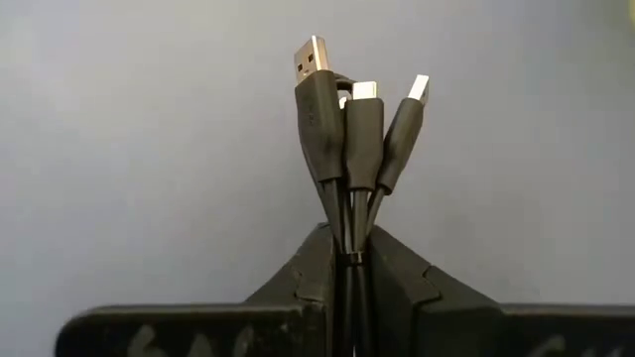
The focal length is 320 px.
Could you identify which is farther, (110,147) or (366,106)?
(110,147)

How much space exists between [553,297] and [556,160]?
0.067m

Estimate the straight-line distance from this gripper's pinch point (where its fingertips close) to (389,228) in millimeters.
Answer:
43

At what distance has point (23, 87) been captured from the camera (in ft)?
0.533

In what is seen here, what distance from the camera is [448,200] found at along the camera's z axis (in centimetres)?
15.2

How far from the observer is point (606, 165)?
6.33 inches

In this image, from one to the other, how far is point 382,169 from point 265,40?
0.121m

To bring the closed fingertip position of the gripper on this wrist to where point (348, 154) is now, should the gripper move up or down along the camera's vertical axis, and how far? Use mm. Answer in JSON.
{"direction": "up", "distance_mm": 27}

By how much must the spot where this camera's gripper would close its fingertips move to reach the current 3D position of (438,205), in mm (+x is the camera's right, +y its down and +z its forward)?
(45, -8, 41)

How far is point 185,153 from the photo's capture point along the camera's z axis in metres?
0.155

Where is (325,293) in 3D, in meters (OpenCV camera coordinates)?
(0.001, 0.022, 0.063)

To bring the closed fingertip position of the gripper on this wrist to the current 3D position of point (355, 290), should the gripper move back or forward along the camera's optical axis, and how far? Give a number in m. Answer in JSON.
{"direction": "back", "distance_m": 0.026}

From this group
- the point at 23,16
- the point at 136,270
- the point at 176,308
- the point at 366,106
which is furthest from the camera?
the point at 23,16

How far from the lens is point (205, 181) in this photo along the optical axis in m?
0.151

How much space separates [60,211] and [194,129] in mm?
70

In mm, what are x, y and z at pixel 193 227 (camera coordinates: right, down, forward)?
(-57, 21, 144)

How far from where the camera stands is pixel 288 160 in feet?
0.510

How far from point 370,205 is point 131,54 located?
159 millimetres

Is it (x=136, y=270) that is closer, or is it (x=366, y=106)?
(x=366, y=106)

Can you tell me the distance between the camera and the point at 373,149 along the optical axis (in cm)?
9.3

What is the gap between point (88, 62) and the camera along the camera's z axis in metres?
0.168

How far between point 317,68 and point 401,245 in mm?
57

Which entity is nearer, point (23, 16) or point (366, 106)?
point (366, 106)

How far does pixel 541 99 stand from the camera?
172 millimetres

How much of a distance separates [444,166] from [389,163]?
0.074m

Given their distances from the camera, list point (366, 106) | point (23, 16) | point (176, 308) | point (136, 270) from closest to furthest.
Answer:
point (176, 308), point (366, 106), point (136, 270), point (23, 16)

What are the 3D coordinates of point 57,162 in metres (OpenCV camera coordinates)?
(-0.125, -0.009, 0.151)
